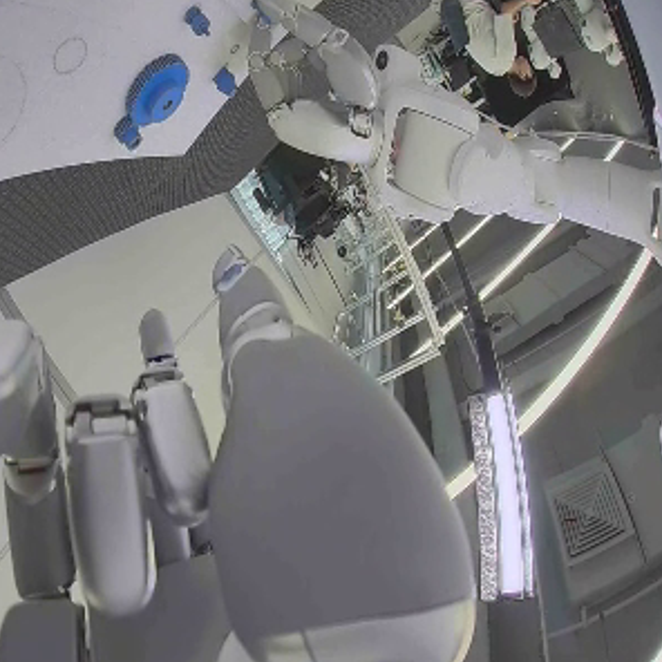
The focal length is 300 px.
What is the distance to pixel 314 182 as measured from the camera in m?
1.994

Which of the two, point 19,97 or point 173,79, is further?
point 173,79

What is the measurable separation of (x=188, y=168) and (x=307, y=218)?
183.0 centimetres

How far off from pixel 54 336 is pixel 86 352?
0.400 feet

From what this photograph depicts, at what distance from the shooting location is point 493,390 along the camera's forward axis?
70.2 cm

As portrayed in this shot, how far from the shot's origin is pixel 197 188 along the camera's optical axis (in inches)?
22.58

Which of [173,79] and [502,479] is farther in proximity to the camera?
[502,479]

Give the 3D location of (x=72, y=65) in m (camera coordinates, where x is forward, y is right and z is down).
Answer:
(0.121, -0.150, -0.147)

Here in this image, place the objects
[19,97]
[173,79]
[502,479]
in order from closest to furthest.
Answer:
[19,97]
[173,79]
[502,479]

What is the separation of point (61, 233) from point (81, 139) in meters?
0.135

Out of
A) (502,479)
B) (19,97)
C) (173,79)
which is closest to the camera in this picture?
(19,97)

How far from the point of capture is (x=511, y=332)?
363.2cm

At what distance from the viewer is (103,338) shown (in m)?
0.876

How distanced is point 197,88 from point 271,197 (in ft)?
6.420

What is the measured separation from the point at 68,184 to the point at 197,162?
0.880ft

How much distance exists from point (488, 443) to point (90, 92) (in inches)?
31.86

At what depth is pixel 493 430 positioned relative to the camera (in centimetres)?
66.1

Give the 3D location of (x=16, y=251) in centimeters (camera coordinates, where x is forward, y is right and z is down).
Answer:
(19.5, -31.1, -8.0)

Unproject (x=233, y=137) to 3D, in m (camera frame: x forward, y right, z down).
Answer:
(0.484, -0.156, -0.279)

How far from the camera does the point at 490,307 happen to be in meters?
3.871

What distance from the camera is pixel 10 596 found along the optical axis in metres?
0.441

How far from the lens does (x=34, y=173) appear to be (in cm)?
15.5
